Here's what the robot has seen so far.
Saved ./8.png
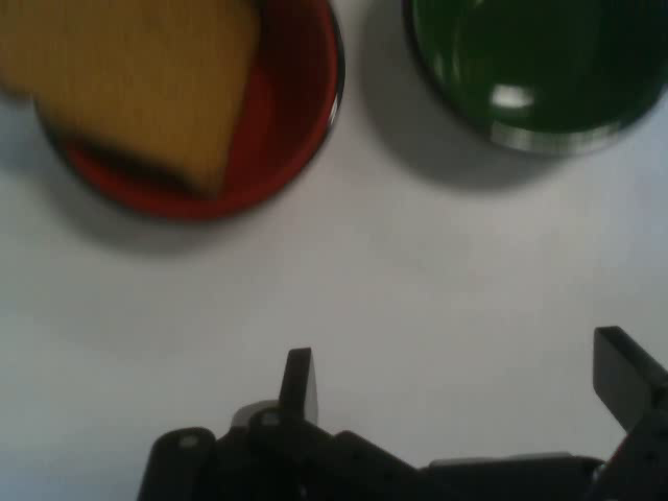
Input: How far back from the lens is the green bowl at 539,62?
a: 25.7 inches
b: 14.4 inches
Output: b
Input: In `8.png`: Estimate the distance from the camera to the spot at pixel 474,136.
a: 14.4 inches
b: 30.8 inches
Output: a
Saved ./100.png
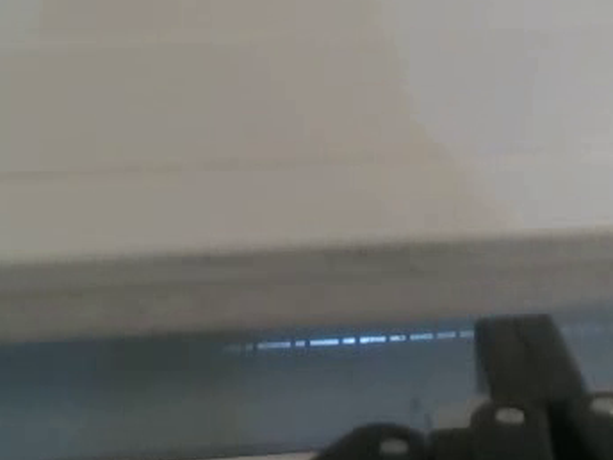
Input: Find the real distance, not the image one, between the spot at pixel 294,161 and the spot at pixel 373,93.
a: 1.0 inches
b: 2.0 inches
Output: a
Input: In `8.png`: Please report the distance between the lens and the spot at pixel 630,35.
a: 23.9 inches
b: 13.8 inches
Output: b
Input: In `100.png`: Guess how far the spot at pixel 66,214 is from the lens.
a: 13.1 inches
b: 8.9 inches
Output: b
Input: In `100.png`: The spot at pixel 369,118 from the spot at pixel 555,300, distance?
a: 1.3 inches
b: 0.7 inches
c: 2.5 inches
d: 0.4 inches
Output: c
